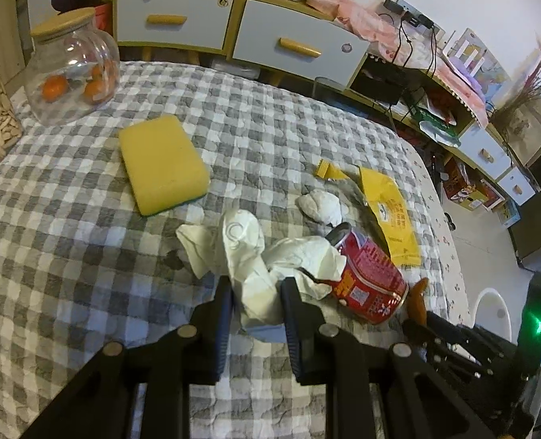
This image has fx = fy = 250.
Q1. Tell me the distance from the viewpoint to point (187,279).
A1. ~0.169 m

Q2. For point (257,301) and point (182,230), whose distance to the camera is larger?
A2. Point (182,230)

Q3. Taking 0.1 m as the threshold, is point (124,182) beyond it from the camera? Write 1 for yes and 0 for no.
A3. 1

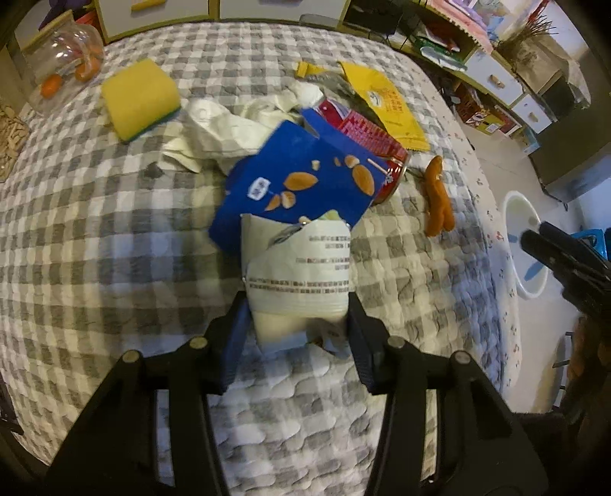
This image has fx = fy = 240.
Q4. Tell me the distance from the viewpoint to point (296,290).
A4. ~0.097 m

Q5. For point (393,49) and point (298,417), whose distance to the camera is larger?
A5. Point (393,49)

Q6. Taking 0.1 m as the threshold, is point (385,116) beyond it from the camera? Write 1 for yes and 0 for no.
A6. 1

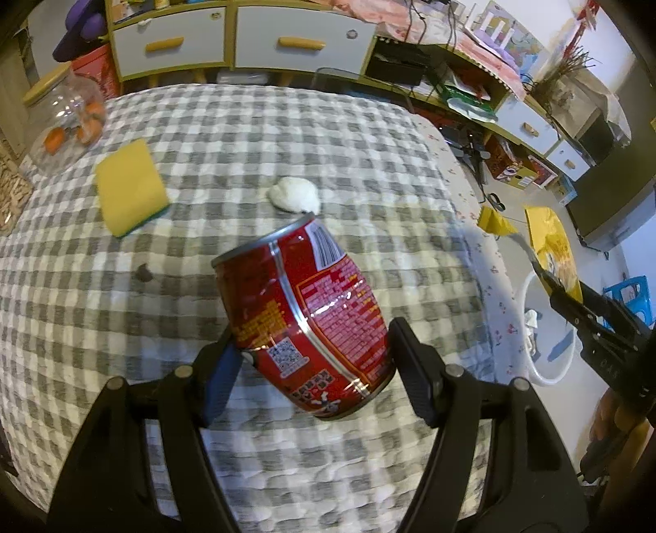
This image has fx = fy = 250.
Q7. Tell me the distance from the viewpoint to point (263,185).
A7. ~0.222 m

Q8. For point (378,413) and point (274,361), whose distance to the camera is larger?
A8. Point (378,413)

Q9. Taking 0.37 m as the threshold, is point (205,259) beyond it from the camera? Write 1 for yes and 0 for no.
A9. 0

